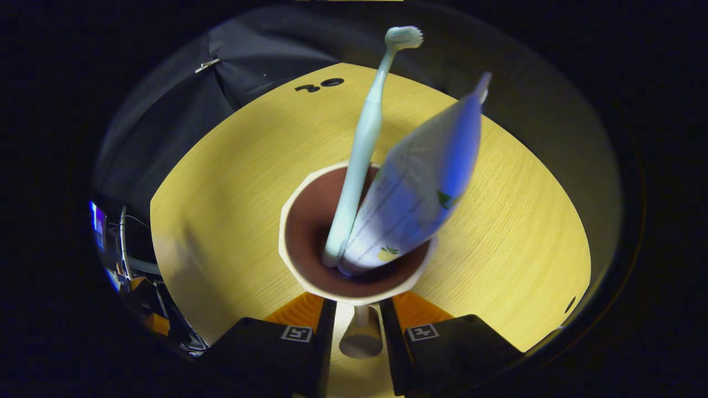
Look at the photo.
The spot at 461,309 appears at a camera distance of 5.4 inches.
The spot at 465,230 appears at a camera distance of 6.8 inches.
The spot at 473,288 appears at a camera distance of 5.7 inches.
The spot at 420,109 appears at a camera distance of 10.3 inches.
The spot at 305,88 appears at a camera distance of 13.3 inches.
